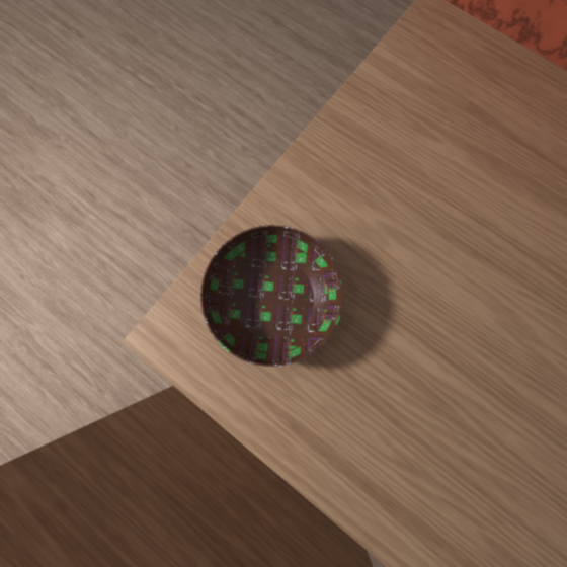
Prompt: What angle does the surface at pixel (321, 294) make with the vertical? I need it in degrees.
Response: ~49°.

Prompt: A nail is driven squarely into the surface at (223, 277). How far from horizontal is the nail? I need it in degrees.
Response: ~41°.

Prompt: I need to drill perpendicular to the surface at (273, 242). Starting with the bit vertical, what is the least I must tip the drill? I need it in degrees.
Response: ~53°.

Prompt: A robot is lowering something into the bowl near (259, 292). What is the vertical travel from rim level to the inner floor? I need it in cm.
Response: ~7.0 centimetres.

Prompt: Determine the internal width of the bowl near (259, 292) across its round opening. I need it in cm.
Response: ~23.9 centimetres.

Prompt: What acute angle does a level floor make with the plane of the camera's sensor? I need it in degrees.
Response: ~10°.

